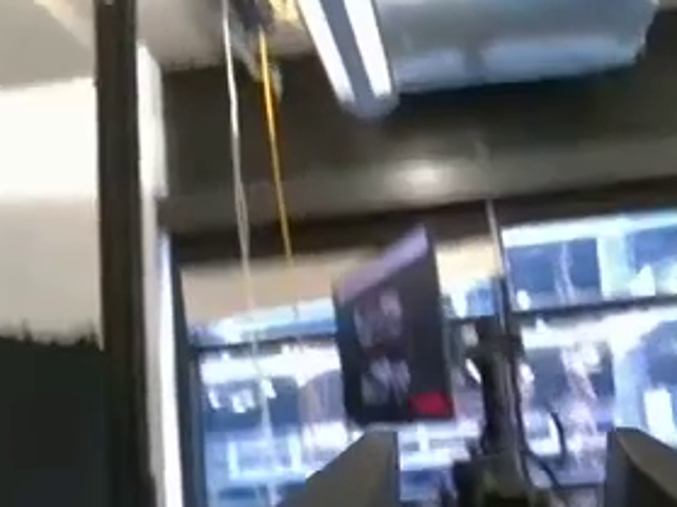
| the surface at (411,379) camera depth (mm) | 1367 |
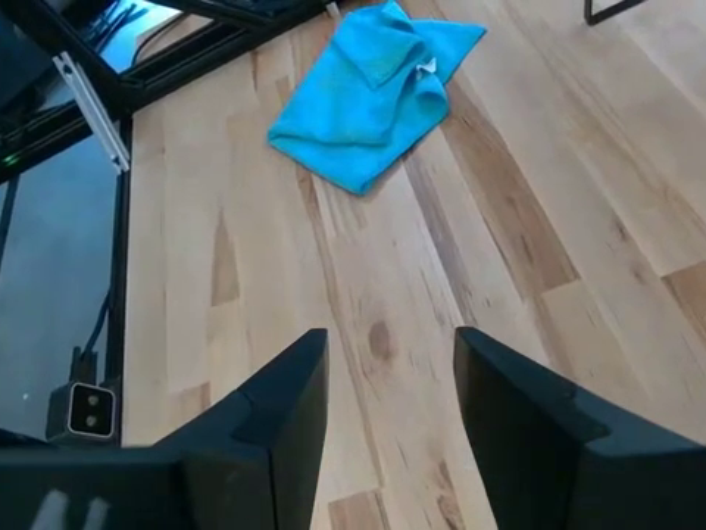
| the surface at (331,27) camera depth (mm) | 590 |
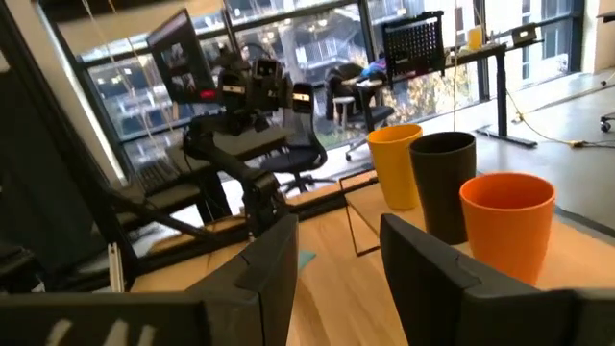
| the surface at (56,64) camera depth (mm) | 3042 |
